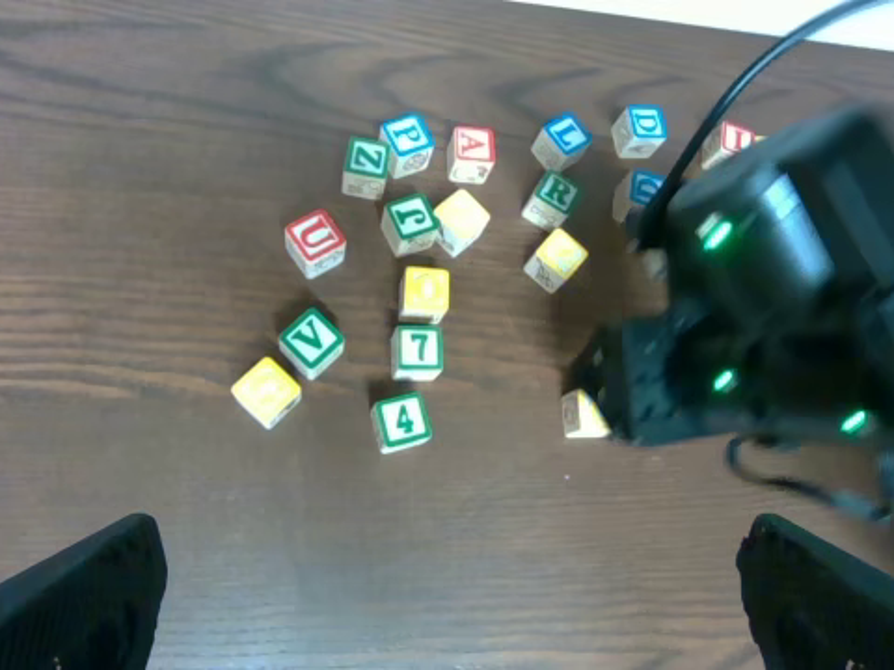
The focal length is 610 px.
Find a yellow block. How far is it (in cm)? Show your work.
Position in the image: (425, 281)
Endpoints: (423, 316), (427, 268)
Size in pixels = sqrt((427 - 423)**2 + (316 - 268)**2) = 48 px
True size ~ 3.3 cm
Depth = focal length * true size / size in pixels = 610 * 3.3 / 48 = 41.9 cm
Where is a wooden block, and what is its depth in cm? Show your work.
Position in the image: (267, 391)
Endpoints: (247, 372), (286, 412)
Size in pixels = sqrt((286 - 247)**2 + (412 - 372)**2) = 56 px
True size ~ 3.4 cm
Depth = focal length * true size / size in pixels = 610 * 3.4 / 56 = 37.0 cm
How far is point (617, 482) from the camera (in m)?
0.426
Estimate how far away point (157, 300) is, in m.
0.395
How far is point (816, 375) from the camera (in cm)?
22.9
